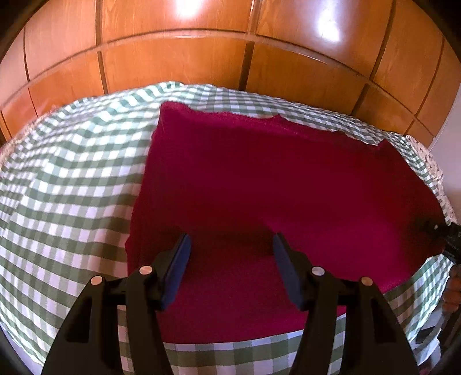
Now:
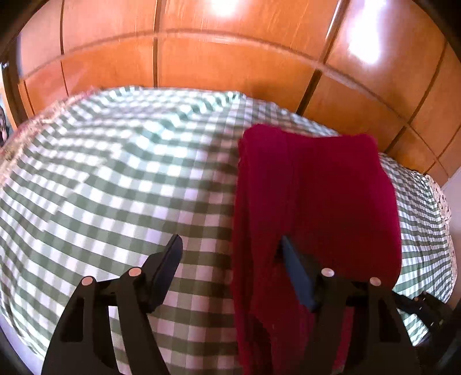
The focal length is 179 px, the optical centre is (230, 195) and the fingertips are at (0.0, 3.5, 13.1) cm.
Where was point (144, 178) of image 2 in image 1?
[76, 167]
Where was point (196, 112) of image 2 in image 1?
[125, 106]
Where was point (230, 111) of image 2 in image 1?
[158, 98]
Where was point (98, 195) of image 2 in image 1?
[44, 186]
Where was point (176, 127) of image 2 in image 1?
[106, 122]
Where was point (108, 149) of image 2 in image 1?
[55, 151]
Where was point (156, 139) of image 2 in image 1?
[88, 134]
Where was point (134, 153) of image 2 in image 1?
[70, 149]
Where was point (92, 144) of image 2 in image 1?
[46, 150]
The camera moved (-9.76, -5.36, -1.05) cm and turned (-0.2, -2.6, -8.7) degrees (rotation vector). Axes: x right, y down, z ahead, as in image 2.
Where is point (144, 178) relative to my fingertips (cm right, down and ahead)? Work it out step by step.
Match in image 1: (76, 167)
Lens distortion: too large to triangulate
Depth by eye ≈ 20.4 cm
Right of the camera ≈ -10.7 cm
Down from the camera ≈ -2.0 cm
Offset = (right, down, depth) − fingertips = (-10.7, -2.0, 20.4) − (0.0, 3.5, 13.1) = (-10.7, -5.5, 7.3) cm
Is that point where the fingertips would close? no
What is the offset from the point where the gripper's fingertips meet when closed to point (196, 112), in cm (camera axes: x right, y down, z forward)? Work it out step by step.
Match in image 1: (125, 106)
Lens distortion: too large to triangulate
Depth by eye ≈ 28.4 cm
Right of the camera ≈ -5.8 cm
Down from the camera ≈ -14.4 cm
Offset = (right, down, depth) − fingertips = (-5.8, -14.4, 28.4) − (0.0, 3.5, 13.1) = (-5.8, -17.9, 15.3) cm
Is that point where the fingertips would close? no
